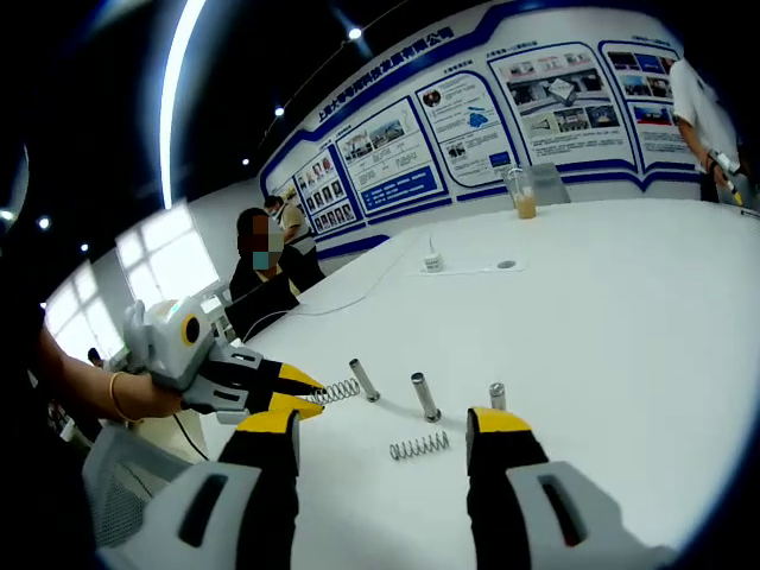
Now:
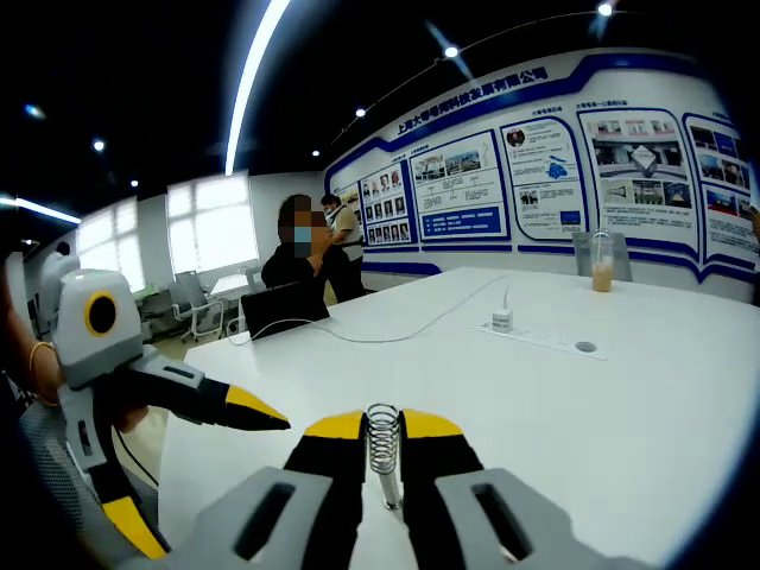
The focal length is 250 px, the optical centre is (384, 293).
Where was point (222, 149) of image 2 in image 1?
[156, 185]
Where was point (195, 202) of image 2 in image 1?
[145, 245]
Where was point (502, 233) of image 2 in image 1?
[439, 189]
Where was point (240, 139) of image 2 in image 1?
[171, 170]
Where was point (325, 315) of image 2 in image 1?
[296, 303]
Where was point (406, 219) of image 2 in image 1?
[346, 199]
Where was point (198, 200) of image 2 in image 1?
[147, 242]
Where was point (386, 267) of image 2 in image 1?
[340, 250]
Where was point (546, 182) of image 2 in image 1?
[470, 132]
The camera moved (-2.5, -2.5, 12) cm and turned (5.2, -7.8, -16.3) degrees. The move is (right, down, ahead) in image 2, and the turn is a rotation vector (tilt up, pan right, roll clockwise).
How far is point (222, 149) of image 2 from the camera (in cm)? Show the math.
In image 1: (156, 185)
Lens distortion: too large to triangulate
Depth by eye ≈ 297.4 cm
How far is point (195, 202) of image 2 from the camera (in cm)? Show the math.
In image 1: (145, 245)
Lens distortion: too large to triangulate
Depth by eye ≈ 331.2 cm
